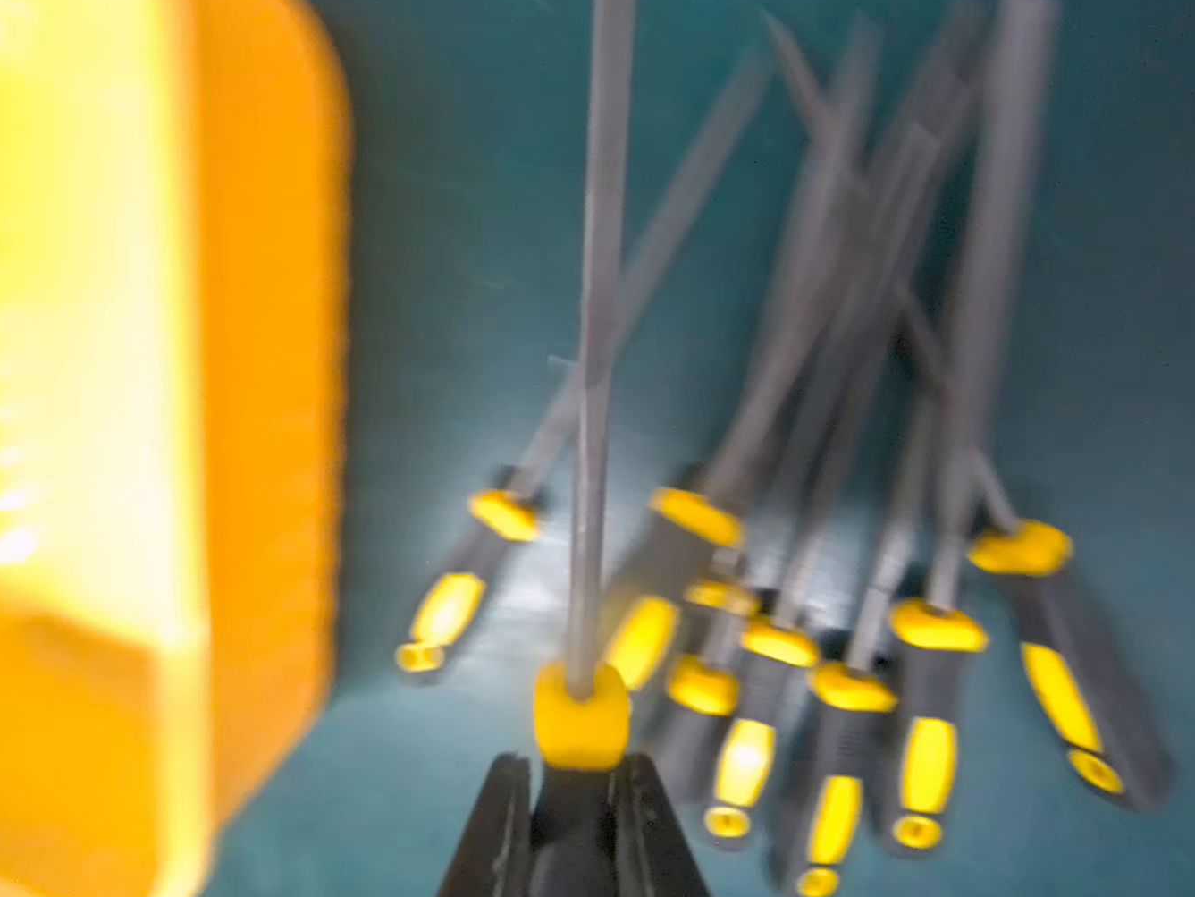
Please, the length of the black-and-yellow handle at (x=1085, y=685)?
68mm

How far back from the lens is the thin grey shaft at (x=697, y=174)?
147mm

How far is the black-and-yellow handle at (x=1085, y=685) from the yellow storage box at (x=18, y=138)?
332mm

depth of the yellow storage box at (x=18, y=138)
197mm

